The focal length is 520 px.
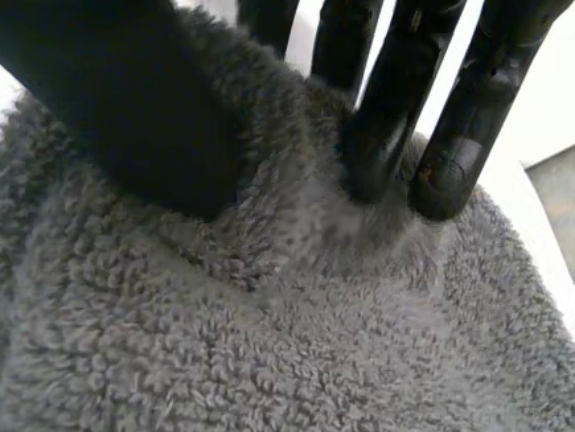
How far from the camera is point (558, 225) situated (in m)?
0.766

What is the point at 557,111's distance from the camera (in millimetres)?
746

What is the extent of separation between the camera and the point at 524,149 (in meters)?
0.801

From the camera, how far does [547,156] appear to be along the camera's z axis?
81.2 centimetres

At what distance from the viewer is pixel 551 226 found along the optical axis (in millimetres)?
773
